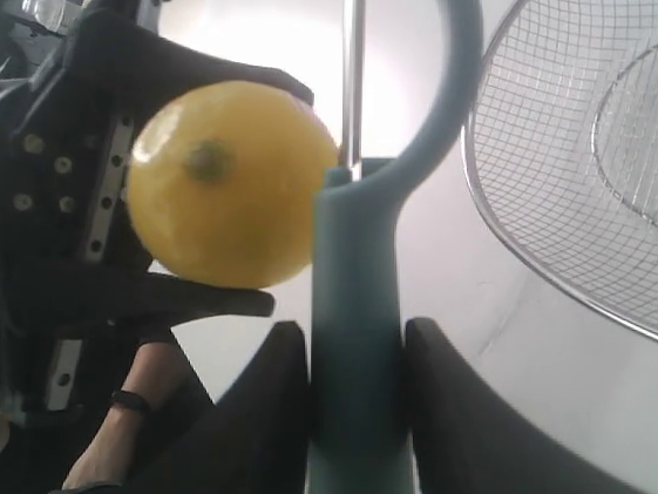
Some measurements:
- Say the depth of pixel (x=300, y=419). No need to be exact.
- Around 10 centimetres.
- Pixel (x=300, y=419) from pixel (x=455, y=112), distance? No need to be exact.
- 7 centimetres
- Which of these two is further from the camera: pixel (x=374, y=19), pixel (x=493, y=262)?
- Pixel (x=374, y=19), by depth.
